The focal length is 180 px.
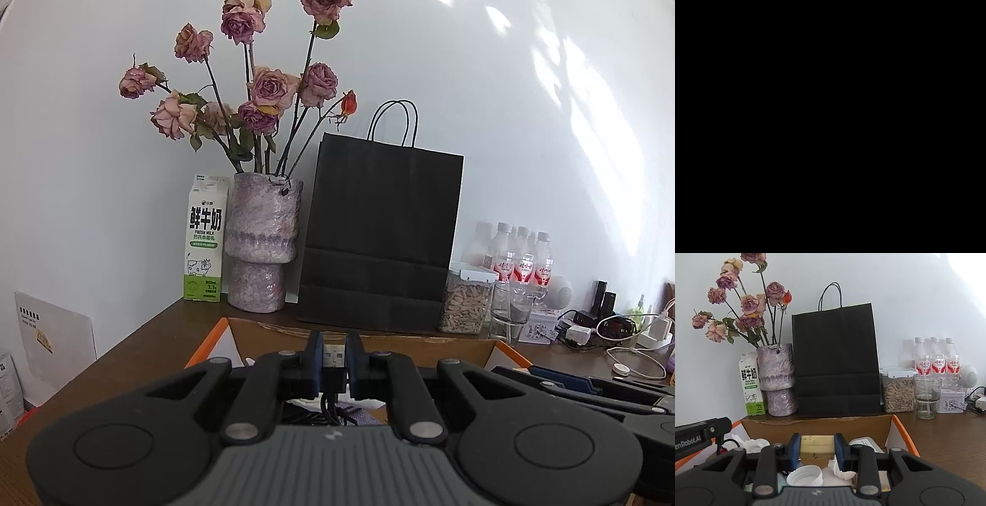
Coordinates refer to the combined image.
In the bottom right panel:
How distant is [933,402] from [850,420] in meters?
0.28

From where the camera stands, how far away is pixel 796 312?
0.61 metres

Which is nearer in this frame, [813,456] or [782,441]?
[813,456]

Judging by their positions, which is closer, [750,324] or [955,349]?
[750,324]

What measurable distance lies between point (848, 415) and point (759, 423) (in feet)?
0.89

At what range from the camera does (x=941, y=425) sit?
0.38 meters

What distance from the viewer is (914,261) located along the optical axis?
507mm

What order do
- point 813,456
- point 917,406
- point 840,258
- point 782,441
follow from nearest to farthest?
point 813,456 → point 782,441 → point 917,406 → point 840,258

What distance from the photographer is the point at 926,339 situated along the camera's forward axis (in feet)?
1.75

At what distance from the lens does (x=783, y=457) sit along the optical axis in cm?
8.6

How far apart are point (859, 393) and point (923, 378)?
197 mm

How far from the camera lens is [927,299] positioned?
1.731 ft

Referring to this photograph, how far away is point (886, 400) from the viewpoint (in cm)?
51.2

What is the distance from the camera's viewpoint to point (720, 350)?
2.307 ft

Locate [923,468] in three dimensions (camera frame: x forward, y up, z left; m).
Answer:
(0.069, -0.041, -0.046)

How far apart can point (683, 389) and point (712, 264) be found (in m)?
0.74

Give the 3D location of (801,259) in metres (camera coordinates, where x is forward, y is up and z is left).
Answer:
(0.575, 0.468, 0.100)

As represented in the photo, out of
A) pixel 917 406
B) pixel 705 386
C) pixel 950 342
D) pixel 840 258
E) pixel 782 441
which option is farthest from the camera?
pixel 705 386

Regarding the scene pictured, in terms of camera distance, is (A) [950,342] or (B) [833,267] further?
(B) [833,267]

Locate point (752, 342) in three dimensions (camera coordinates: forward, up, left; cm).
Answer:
(54.6, 12.6, 25.7)

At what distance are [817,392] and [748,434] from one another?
24.5cm

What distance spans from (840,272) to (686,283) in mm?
894

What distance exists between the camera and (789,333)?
0.63 metres
